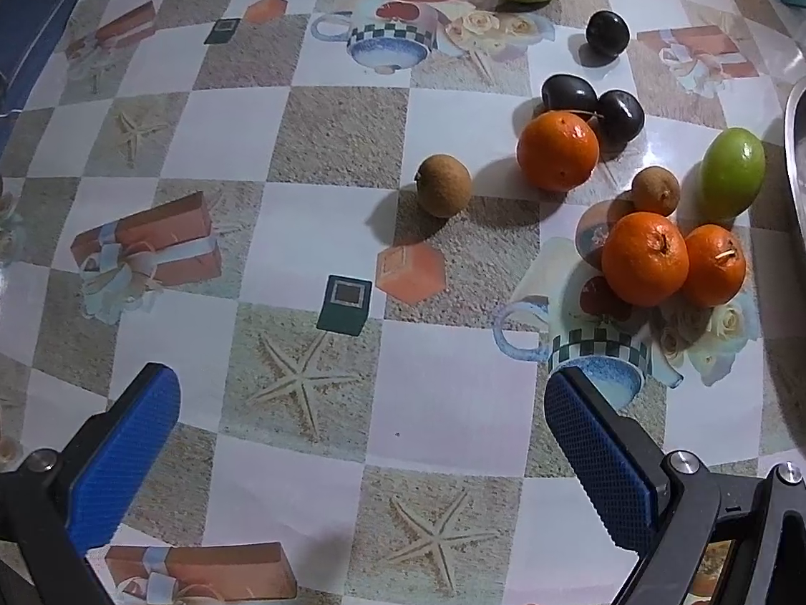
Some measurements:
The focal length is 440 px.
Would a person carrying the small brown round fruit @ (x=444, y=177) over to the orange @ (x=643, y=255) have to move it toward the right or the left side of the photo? Right.
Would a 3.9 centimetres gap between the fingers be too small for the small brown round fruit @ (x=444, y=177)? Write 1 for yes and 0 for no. 0
